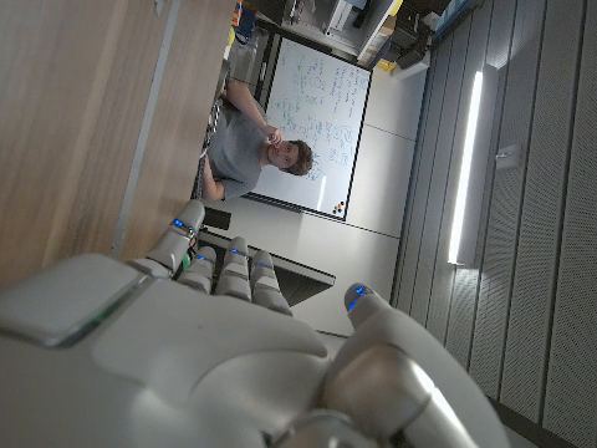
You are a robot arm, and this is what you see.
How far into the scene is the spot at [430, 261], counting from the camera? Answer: About 2.09 m.
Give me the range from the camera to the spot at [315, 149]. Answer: About 2.14 m.
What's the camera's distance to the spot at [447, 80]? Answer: About 2.37 m.
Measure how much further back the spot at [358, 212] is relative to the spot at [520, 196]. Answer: About 0.87 m.
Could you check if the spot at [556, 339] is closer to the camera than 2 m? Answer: Yes.
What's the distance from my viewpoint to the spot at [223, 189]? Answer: About 1.61 m.
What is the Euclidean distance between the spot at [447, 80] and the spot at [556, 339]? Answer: About 1.95 m.
